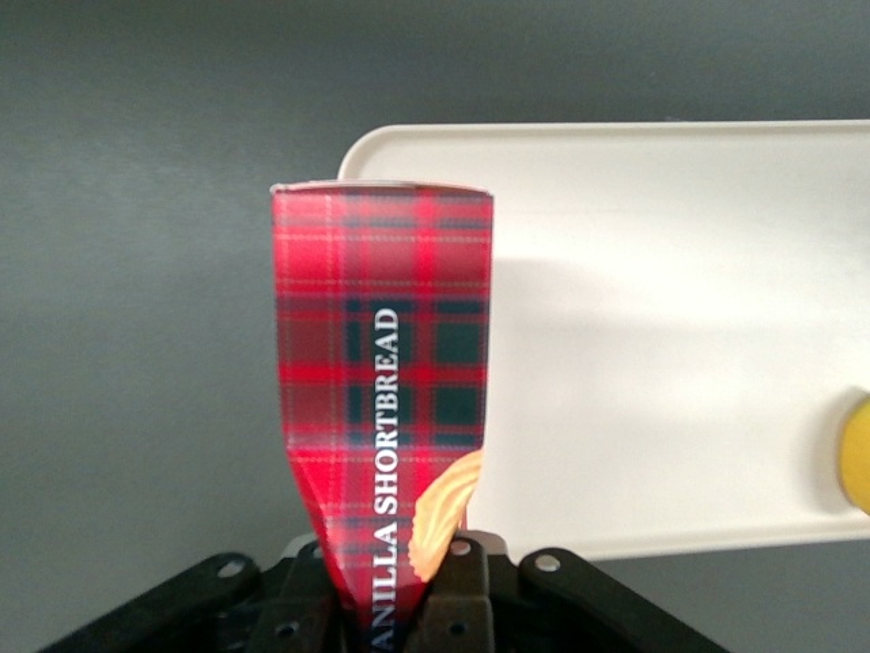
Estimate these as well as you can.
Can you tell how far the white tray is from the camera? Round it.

Roughly 33 centimetres from the viewpoint.

